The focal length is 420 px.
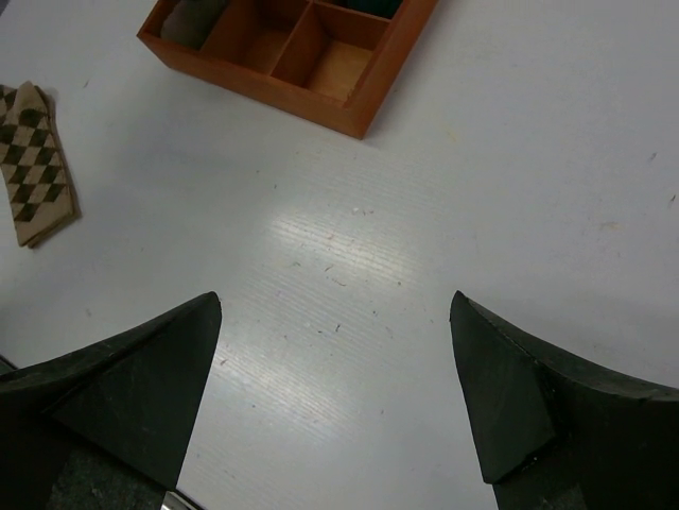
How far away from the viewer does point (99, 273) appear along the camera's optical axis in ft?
1.406

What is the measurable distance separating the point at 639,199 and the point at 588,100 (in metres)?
0.091

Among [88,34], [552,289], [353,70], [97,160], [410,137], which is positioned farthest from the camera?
[88,34]

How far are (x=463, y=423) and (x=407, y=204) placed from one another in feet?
0.584

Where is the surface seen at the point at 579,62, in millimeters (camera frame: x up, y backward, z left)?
(160, -347, -195)

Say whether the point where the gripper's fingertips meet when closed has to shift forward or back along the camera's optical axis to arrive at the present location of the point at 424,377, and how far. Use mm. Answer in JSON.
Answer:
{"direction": "forward", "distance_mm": 172}

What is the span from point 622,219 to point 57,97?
623 millimetres

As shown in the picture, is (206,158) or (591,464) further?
(206,158)

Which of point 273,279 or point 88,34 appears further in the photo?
point 88,34

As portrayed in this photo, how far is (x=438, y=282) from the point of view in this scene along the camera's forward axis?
335 mm

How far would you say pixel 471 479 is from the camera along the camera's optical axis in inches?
11.65

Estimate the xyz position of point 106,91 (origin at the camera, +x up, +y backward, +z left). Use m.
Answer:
(0.191, -0.489, 0.287)

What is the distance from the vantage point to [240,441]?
13.68 inches

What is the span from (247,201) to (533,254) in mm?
258

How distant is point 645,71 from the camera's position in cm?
33.1

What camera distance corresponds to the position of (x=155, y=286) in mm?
407

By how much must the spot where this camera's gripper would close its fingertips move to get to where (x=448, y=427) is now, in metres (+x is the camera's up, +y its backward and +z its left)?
(-0.111, -0.159, -0.080)

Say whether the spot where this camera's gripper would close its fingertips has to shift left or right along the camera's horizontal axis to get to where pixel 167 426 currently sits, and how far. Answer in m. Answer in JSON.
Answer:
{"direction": "left", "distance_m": 0.041}

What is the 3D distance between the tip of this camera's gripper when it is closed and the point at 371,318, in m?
0.198

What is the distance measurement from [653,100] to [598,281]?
152 mm

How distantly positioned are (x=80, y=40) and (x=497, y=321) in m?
0.630

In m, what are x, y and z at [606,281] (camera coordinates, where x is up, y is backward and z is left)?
(-0.021, -0.303, -0.189)

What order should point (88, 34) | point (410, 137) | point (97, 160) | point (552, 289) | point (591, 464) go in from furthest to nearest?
point (88, 34) > point (97, 160) > point (410, 137) > point (552, 289) > point (591, 464)

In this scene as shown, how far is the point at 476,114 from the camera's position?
0.360 m

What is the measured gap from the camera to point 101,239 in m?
0.438

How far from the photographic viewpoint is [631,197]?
31.1cm

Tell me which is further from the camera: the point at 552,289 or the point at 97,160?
the point at 97,160
